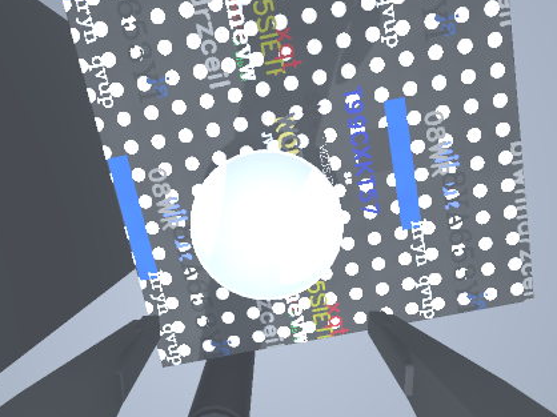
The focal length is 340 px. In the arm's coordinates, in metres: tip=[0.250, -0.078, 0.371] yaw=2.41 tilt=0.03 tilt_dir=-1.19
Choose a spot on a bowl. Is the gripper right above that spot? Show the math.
Bowl: pixel (267, 224)
Spot straight below the gripper: (269, 215)
Gap right in the image ≈ -0.004 m
Gap up in the image ≈ -0.013 m
Image right, in the arm's axes = (cos(yaw), sin(yaw)) = (cos(2.41), sin(2.41)) = (-0.744, 0.668)
Image up, in the arm's axes = (-sin(yaw), cos(yaw)) = (-0.668, -0.744)
Move = gap right × image right + gap up × image up = -0.004 × (-0.744, 0.668) + (-0.013) × (-0.668, -0.744) = (0.012, 0.007) m
Target = tip + move = (0.250, -0.078) + (0.012, 0.007) = (0.262, -0.071) m
Length of the move = √(0.012² + 0.007²) = 0.014 m
Lined up (within 0.02 m)? 0.014 < 0.02, so yes
